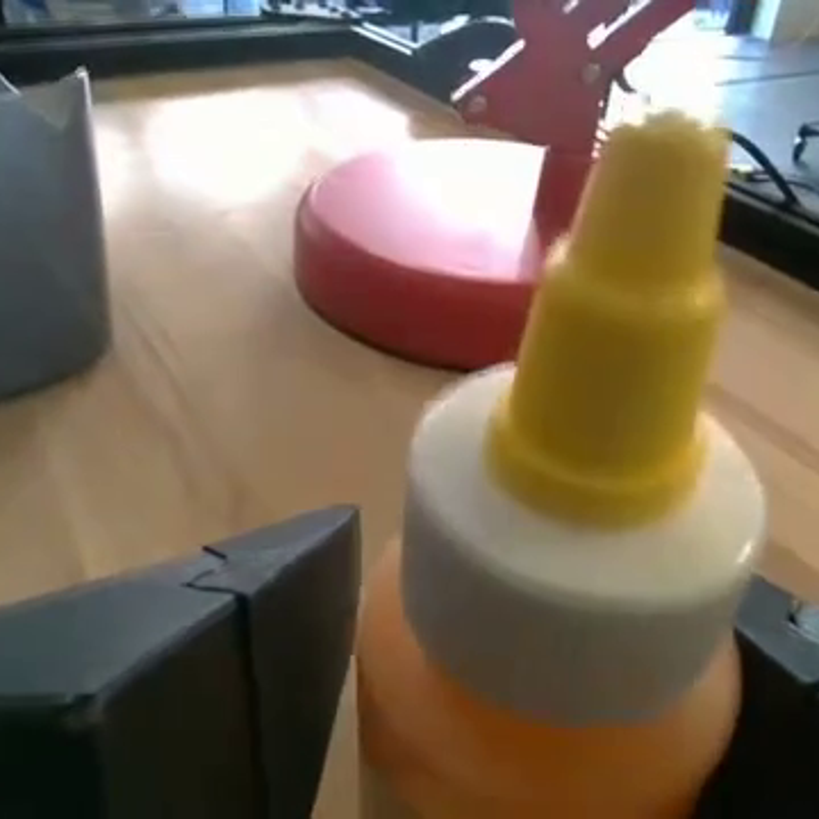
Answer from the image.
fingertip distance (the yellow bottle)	5.5 cm
